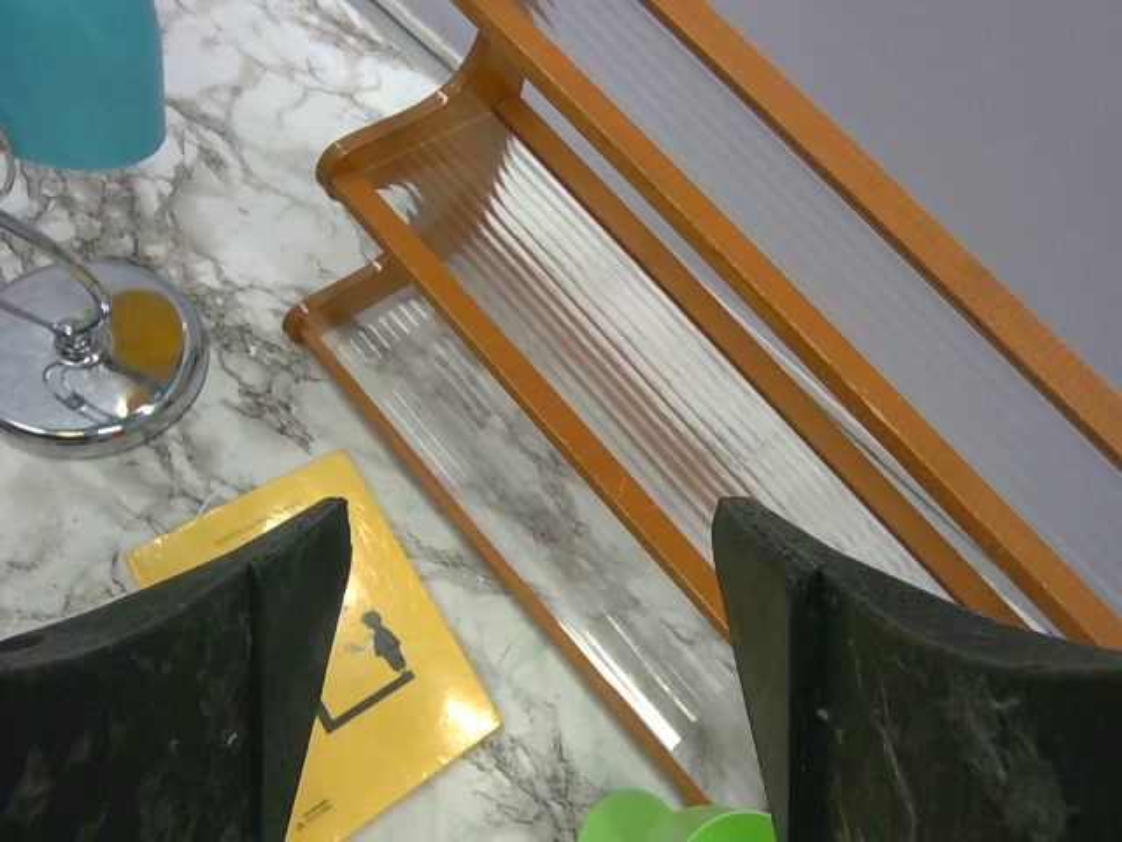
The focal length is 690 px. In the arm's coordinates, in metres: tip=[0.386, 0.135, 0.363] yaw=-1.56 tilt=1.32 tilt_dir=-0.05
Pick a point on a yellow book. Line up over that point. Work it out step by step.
Yellow book: at (407, 706)
Where the gripper would land: (422, 666)
Gap right in the image: about -0.007 m
Gap up in the image: about -0.023 m
Image right, in the arm's axes = (cos(yaw), sin(yaw)) = (cos(-1.56), sin(-1.56)) = (0.011, -1.000)
Image up, in the arm's axes = (-sin(yaw), cos(yaw)) = (1.000, 0.011)
Move = gap right * image right + gap up * image up = -0.007 * (0.011, -1.000) + (-0.023) * (1.000, 0.011) = (-0.023, 0.007) m
Goal = tip + move = (0.386, 0.135) + (-0.023, 0.007) = (0.363, 0.142) m
Length of the move = sqrt((-0.023)^2 + 0.007^2) = 0.024 m
Already lined up (within 0.02 m)? 0.024 >= 0.02, so no
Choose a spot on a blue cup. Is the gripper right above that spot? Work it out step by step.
Blue cup: at (79, 60)
Where the gripper would land: (422, 666)
Gap right in the image: about -0.173 m
Gap up in the image: about 0.211 m
Image right, in the arm's axes = (cos(yaw), sin(yaw)) = (cos(-1.56), sin(-1.56)) = (0.011, -1.000)
Image up, in the arm's axes = (-sin(yaw), cos(yaw)) = (1.000, 0.011)
Move = gap right * image right + gap up * image up = -0.173 * (0.011, -1.000) + 0.211 * (1.000, 0.011) = (0.209, 0.175) m
Goal = tip + move = (0.386, 0.135) + (0.209, 0.175) = (0.595, 0.310) m
Length of the move = sqrt(0.209^2 + 0.175^2) = 0.273 m
Lined up (within 0.02 m)? 0.273 >= 0.02, so no
